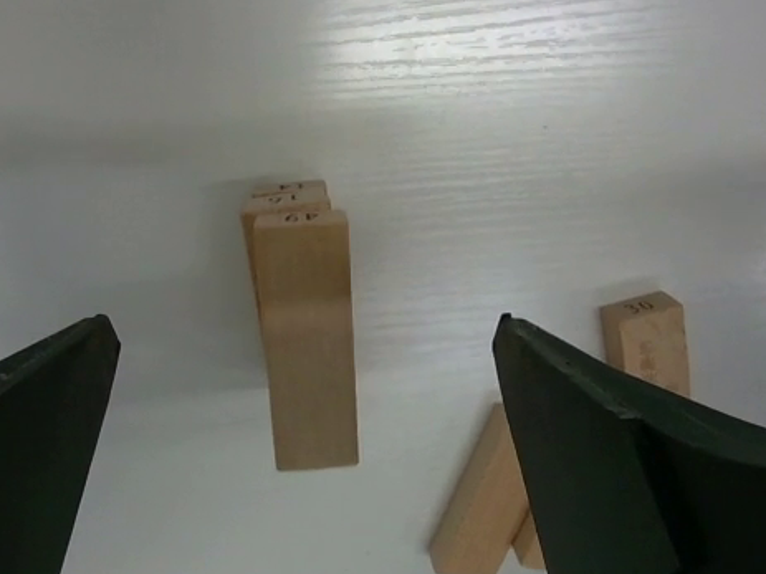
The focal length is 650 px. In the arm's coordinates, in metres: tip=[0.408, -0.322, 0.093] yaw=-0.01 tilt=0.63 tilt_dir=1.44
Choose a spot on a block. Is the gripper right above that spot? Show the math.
Block: pixel (300, 247)
Where the gripper would land: (296, 298)
Offset right in the image ≈ 0.002 m
Offset up in the image ≈ 0.014 m
Image right, in the arm's axes = (cos(yaw), sin(yaw)) = (cos(-0.01), sin(-0.01)) = (1.000, -0.010)
Image up, in the arm's axes = (-sin(yaw), cos(yaw)) = (0.010, 1.000)
Move = offset right × image right + offset up × image up = 0.002 × (1.000, -0.010) + 0.014 × (0.010, 1.000) = (0.002, 0.014) m
Goal = tip + move = (0.408, -0.322) + (0.002, 0.014) = (0.410, -0.308) m
Distance to move = √(0.002² + 0.014²) = 0.014 m
Lined up (within 0.02 m)? 0.014 < 0.02, so yes
